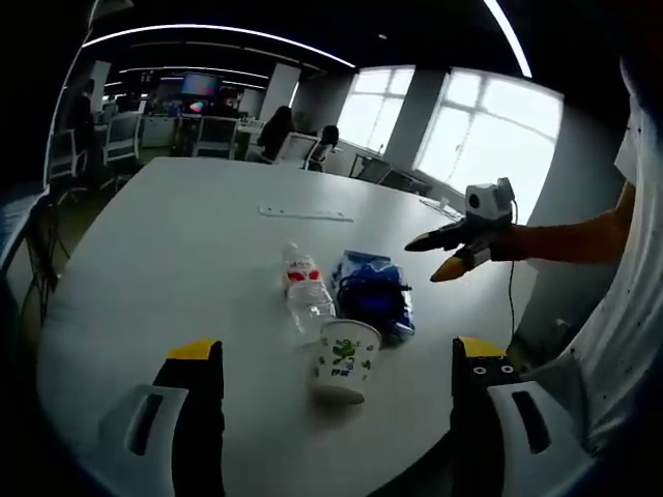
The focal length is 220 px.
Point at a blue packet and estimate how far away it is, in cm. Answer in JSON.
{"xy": [375, 294], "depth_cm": 34.7}
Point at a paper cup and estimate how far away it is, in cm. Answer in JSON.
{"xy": [344, 360], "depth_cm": 19.4}
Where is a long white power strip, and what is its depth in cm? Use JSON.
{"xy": [306, 214], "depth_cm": 60.8}
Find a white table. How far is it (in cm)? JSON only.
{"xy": [186, 259], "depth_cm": 30.3}
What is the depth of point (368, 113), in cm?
363.0
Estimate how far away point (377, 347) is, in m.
0.228
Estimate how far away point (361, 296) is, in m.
0.335
